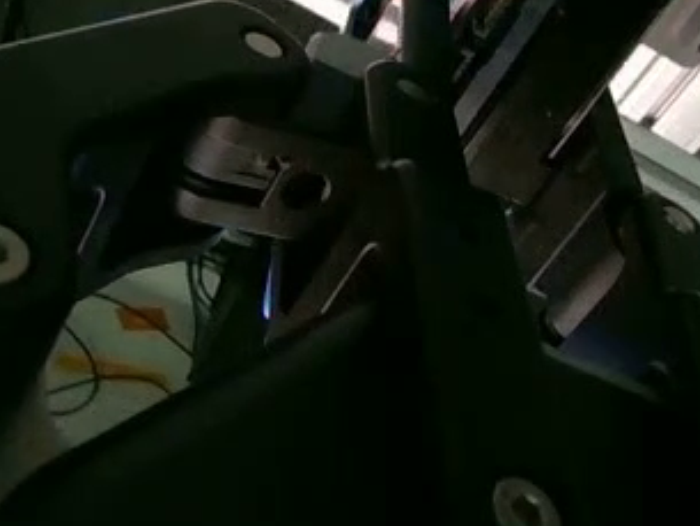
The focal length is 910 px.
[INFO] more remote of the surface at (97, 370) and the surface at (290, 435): The surface at (97, 370).
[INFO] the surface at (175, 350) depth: 161.8 centimeters.
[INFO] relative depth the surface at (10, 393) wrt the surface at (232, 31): -3.7 centimeters.
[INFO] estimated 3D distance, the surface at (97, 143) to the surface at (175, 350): 155.9 centimeters.
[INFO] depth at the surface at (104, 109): 9.2 centimeters.
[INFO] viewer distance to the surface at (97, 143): 9.1 centimeters.
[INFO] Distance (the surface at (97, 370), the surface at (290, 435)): 167.1 centimeters.
